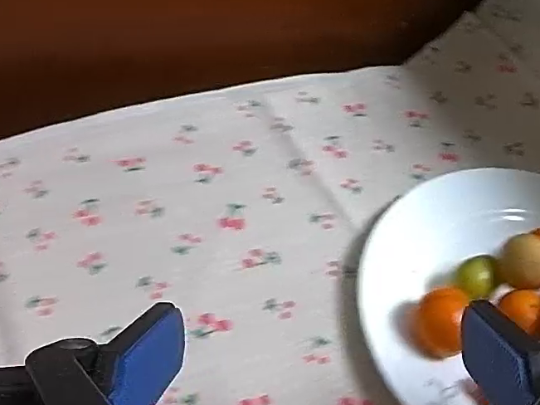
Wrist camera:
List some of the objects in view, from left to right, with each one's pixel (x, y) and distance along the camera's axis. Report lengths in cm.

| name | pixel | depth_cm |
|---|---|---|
| orange fruit | [435, 324] | 26.6 |
| green fruit | [476, 277] | 29.2 |

